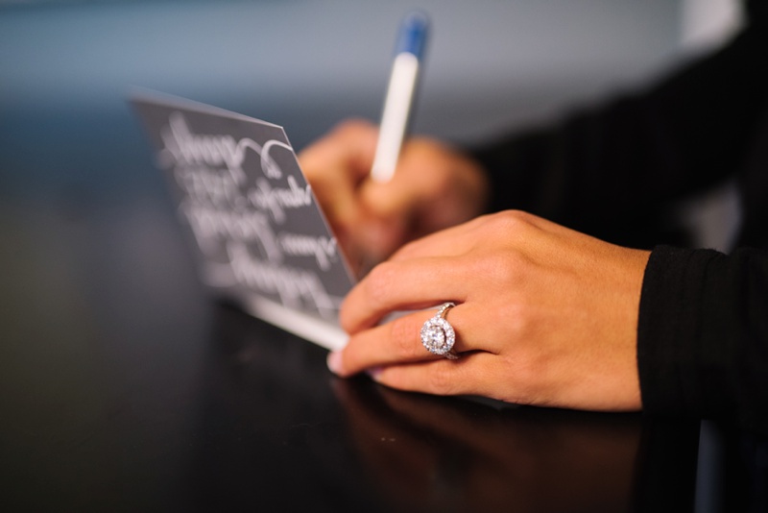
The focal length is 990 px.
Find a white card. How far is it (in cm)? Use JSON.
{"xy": [250, 215], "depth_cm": 44.7}
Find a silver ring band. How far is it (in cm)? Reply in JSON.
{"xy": [440, 333], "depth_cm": 37.3}
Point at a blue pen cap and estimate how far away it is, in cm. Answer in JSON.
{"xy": [413, 34], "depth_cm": 58.3}
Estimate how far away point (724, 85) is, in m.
0.621
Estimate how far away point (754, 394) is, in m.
0.356
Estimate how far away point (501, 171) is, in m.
0.624
